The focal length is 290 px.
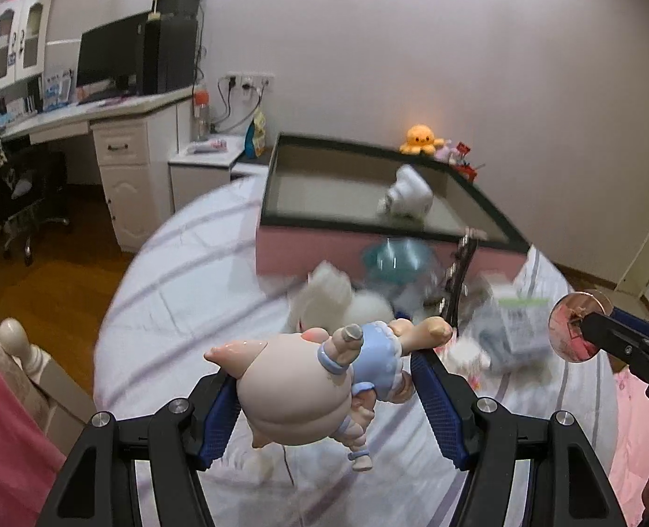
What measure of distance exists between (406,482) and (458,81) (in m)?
1.580

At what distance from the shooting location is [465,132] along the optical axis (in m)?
1.298

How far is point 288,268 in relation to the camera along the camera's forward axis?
0.242 meters

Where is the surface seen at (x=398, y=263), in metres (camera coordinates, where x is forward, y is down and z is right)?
(0.224, 0.000, 0.058)

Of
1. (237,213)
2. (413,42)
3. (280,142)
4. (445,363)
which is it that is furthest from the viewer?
(413,42)

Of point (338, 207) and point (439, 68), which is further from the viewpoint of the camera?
point (439, 68)

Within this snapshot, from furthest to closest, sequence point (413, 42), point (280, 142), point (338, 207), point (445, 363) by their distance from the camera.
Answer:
point (413, 42) > point (280, 142) > point (338, 207) > point (445, 363)

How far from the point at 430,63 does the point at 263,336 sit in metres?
1.476

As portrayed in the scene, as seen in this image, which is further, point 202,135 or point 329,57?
point 202,135

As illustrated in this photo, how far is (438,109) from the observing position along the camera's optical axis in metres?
1.240

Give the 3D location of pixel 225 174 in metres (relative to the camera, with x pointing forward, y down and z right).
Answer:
(1.128, -0.377, -0.417)

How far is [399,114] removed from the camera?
128.1cm

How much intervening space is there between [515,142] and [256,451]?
1803mm

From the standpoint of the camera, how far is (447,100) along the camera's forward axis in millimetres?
1205

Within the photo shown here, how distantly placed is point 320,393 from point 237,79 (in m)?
1.523

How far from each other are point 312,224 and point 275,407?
15.9 cm

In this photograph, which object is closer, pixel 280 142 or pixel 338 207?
pixel 338 207

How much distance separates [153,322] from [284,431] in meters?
0.150

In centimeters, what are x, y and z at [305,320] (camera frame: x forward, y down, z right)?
(18.0, 3.6, -1.2)

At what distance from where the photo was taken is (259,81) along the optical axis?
1194mm

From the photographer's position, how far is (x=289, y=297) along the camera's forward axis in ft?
0.740

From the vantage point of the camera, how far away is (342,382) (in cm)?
8.4

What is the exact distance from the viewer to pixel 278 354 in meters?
0.083
